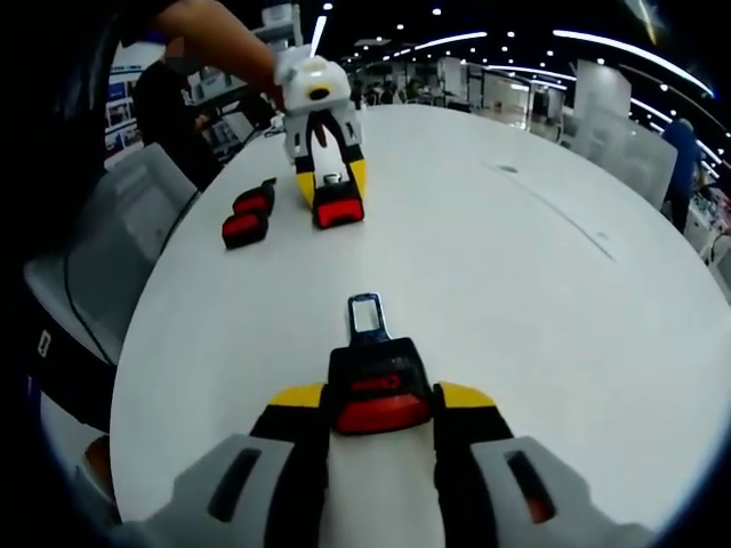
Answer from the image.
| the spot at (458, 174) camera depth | 33.7 centimetres |
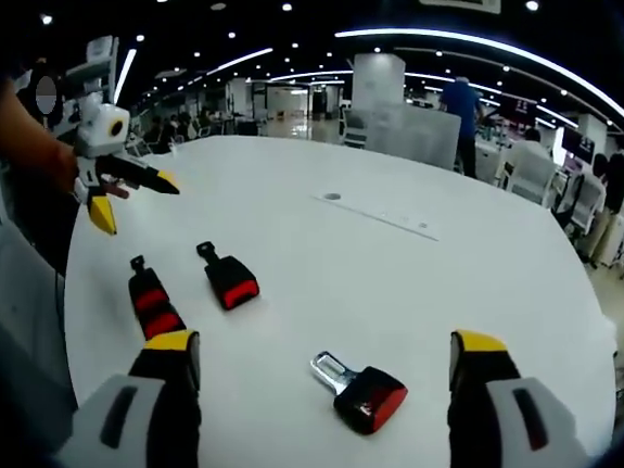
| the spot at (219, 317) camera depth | 23.5 centimetres |
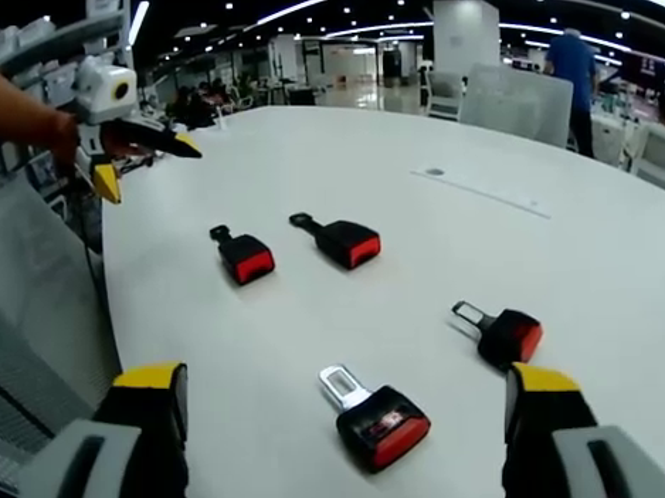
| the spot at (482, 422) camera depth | 17.3 centimetres |
